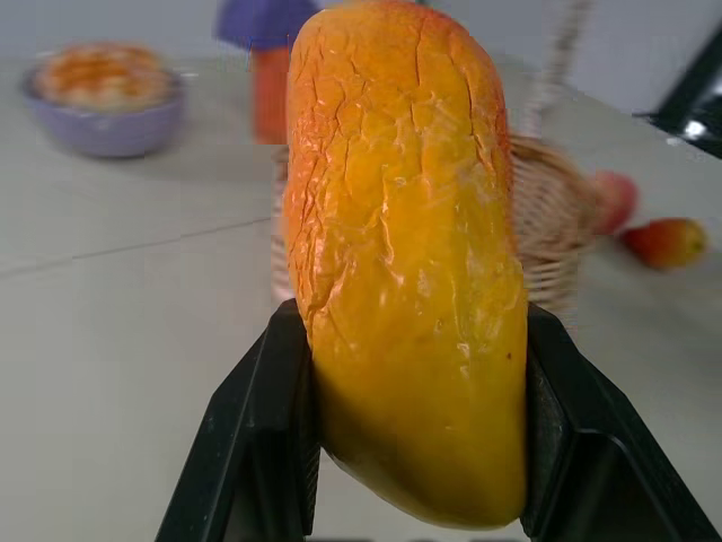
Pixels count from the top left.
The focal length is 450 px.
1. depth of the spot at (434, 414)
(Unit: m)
0.063 m
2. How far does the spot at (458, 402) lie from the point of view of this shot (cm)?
6.2 cm
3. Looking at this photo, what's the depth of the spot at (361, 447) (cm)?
6.7 cm
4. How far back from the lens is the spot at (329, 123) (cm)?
7.7 cm
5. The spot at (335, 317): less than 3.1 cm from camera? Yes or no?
no
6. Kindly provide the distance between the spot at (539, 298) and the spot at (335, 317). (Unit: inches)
7.9 in
